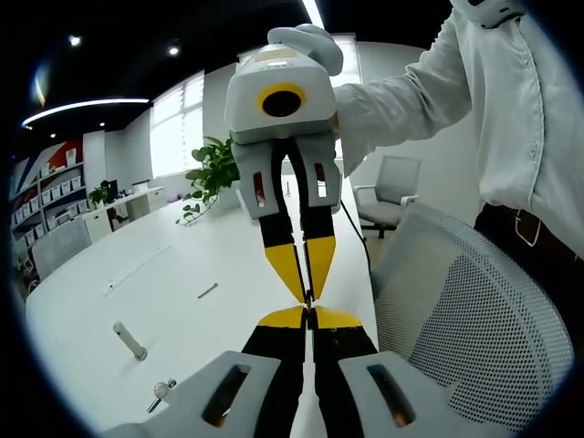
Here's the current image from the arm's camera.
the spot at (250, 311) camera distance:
27 centimetres
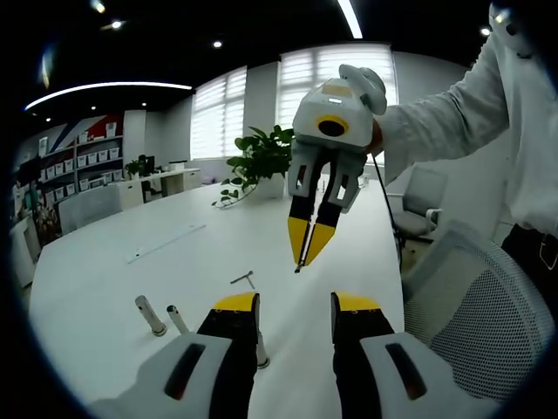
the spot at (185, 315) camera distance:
22 centimetres
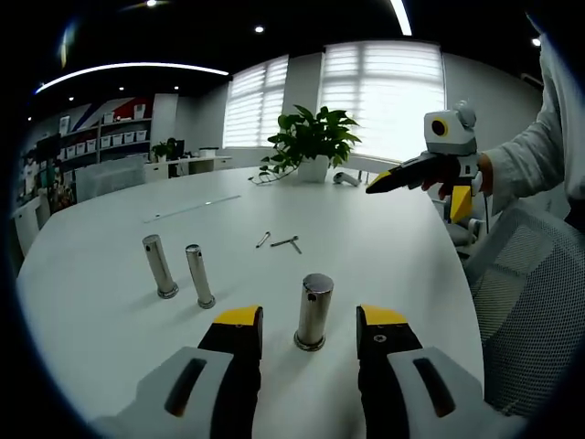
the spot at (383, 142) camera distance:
208 centimetres
